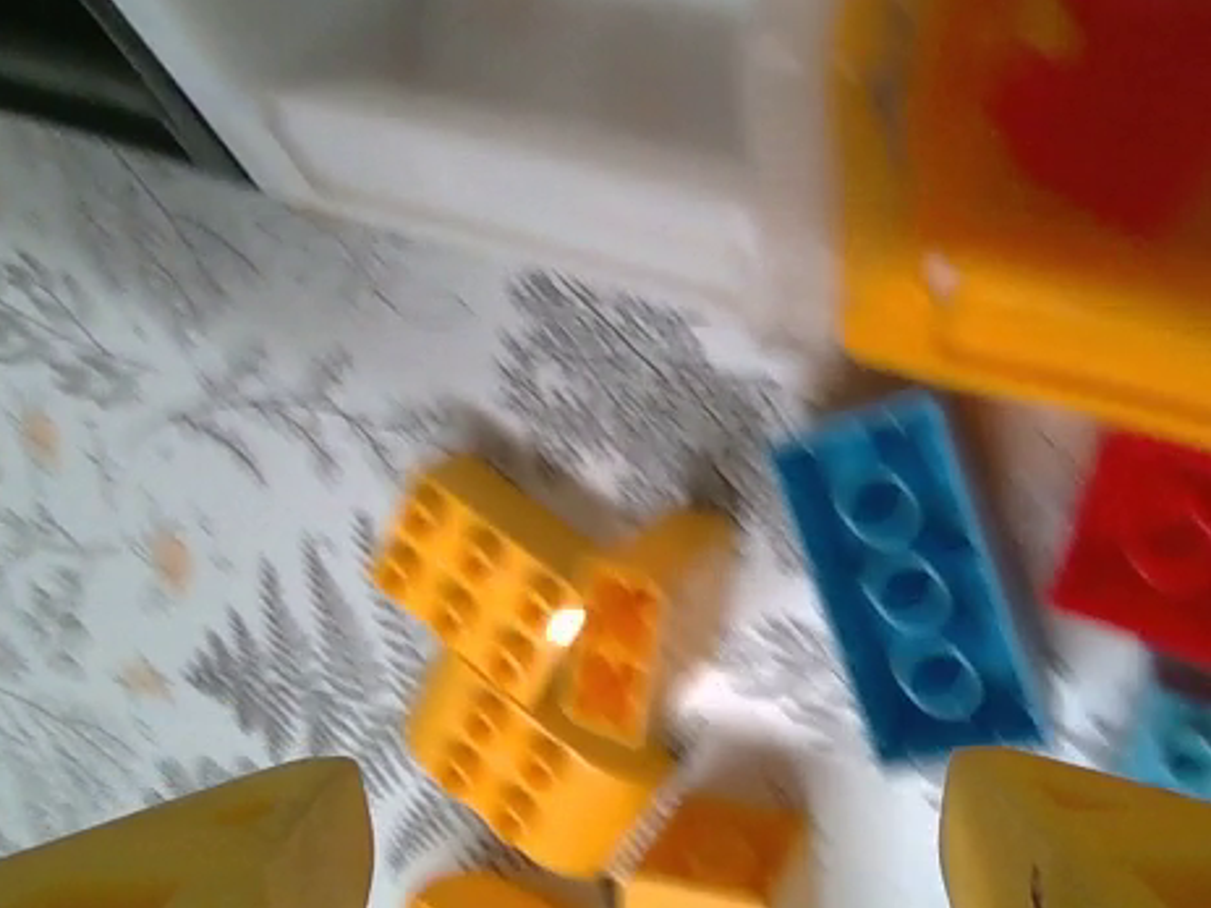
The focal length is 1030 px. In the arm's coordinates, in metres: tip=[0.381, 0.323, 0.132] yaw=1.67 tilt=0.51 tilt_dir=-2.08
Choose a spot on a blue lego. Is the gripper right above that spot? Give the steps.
Blue lego: at (882, 501)
Spot straight below the gripper: (876, 536)
Gap right in the picture: about 0.001 m
Gap up in the picture: about 0.006 m
Picture right, in the arm's axes = (cos(yaw), sin(yaw)) = (cos(1.67), sin(1.67)) = (-0.099, 0.995)
Picture up, in the arm's axes = (-sin(yaw), cos(yaw)) = (-0.995, -0.099)
Move = gap right * picture right + gap up * picture up = 0.001 * (-0.099, 0.995) + 0.006 * (-0.995, -0.099) = (-0.006, 0.000) m
New position = tip + move = (0.381, 0.323) + (-0.006, 0.000) = (0.375, 0.323) m
Distance to move = sqrt((-0.006)^2 + 0.000^2) = 0.006 m
Lined up (within 0.02 m)? 0.006 < 0.02, so yes
